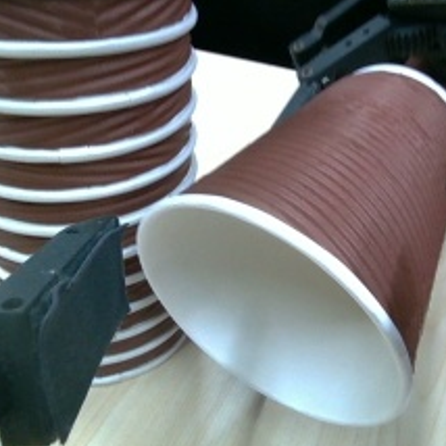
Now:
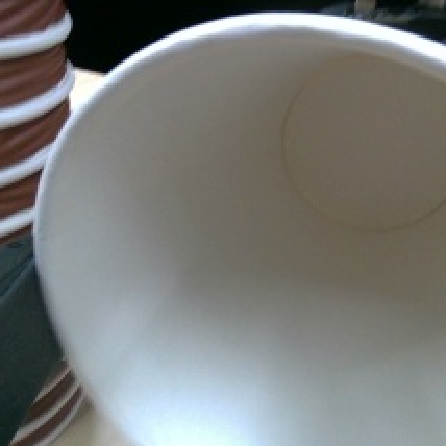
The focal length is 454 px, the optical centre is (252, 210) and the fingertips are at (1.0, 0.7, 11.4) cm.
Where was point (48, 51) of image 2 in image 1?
[182, 37]
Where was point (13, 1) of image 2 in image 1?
out of view
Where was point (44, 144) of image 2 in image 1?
[176, 113]
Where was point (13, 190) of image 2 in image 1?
[155, 149]
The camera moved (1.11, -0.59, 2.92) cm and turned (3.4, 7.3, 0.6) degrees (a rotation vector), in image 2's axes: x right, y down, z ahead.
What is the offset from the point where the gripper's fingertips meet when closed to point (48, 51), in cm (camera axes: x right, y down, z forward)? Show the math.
Same point in image 1: (182, 37)
Lens distortion: small
With the camera's turn undone = (182, 37) rotated by (-3.4, -7.3, -0.6) degrees = (122, 64)
Shift in x = 122 - 48 = 74 px
Pixels from centre = 122 - 252 = -130 px
Depth = (focal length * move right - pixels from centre * move ahead) / shift = (454 * 1.11 - (-130) * 2.92) / 74 = (503.94 - (-379.6)) / 74 = 883.54 / 74 = 11.9 cm
Right of the camera = (x - centre x) * depth / focal length = (48 - 252) * 11.9 / 454 = -5.3 cm
Down from the camera = (y - centre y) * depth / focal length = (51 - 210) * 11.9 / 454 = -4.2 cm
Offset = (right, down, depth) - fingertips = (-5.3, -4.2, 11.9) - (1.0, 0.7, 11.4) = (-6.3, -4.9, 0.5) cm
Between the fingers? no
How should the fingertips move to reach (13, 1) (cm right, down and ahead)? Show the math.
Same point in image 1: out of view, so can't triangulate
Depth by eye ≈ 10.2 cm
Right of the camera = (x - centre x) * depth / focal length = (13 - 252) * 10.2 / 454 = -5.4 cm
Down from the camera = (y - centre y) * depth / focal length = (1 - 210) * 10.2 / 454 = -4.7 cm
Offset = (right, down, depth) - fingertips = (-5.4, -4.7, 10.2) - (1.0, 0.7, 11.4) = (-6.4, -5.4, -1.2) cm
Between the fingers? no
